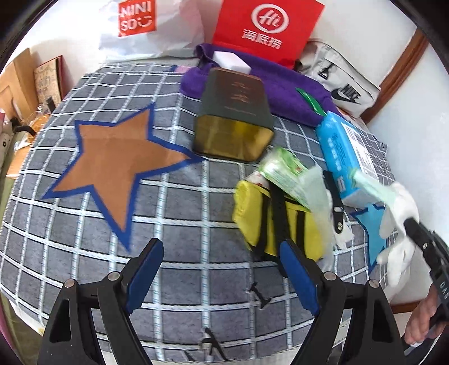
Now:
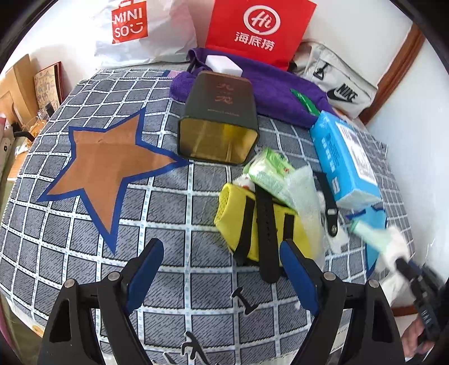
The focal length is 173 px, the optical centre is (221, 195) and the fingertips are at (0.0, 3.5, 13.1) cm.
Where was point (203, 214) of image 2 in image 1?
[220, 211]
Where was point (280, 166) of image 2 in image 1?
[293, 165]
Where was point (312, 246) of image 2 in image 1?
[322, 242]
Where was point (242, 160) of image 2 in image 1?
[254, 157]
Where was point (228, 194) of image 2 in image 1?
[245, 191]
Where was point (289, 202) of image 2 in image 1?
[301, 200]
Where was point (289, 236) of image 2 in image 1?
[301, 232]
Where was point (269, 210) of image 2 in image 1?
[282, 207]
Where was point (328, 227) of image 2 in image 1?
[335, 224]
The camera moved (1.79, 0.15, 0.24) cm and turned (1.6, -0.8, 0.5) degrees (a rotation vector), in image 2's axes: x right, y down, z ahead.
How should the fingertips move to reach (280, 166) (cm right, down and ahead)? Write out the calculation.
In image 1: (293, 165)
Lens distortion: too large to triangulate
Depth by eye ≈ 16.3 cm
Right of the camera ≈ 5.8 cm
Down from the camera ≈ -2.9 cm
From the fingertips = (right, down, depth) − fingertips = (5.8, -2.9, 16.3) − (0.0, 3.5, 13.1) = (5.8, -6.4, 3.2) cm
Between the fingers? no
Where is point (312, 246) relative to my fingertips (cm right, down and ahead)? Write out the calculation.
In image 1: (322, 242)
Lens distortion: too large to triangulate
Depth by eye ≈ 14.1 cm
Right of the camera ≈ 8.5 cm
Down from the camera ≈ 4.8 cm
From the fingertips = (right, down, depth) − fingertips = (8.5, 4.8, 14.1) − (0.0, 3.5, 13.1) = (8.5, 1.3, 1.0) cm
Between the fingers? no
